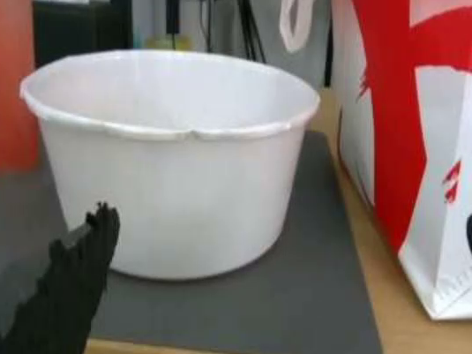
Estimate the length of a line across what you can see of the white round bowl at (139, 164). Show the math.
Actual span ≈ 17.9 cm
Edge pixels: (49, 164), (296, 164)
Span in the image = 296 − 49 = 247 px
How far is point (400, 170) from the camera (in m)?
0.315
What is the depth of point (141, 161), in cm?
26.6
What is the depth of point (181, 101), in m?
0.449
